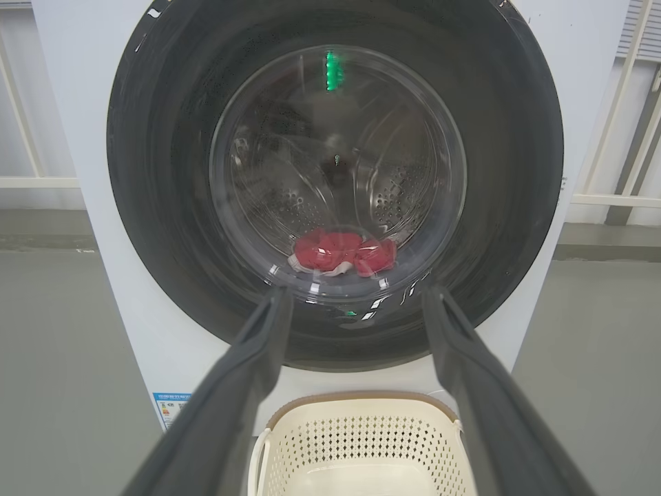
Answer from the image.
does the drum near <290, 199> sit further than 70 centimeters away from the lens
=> No.
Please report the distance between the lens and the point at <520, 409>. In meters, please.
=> The depth is 0.060 meters.
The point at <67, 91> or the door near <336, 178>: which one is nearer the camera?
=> The point at <67, 91>, it seems.
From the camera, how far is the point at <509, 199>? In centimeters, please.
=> It's 37.2 centimeters away.
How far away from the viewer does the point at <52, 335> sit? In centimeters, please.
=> It's about 88.1 centimeters away.
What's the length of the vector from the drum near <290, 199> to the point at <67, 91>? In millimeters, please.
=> Around 268 millimeters.
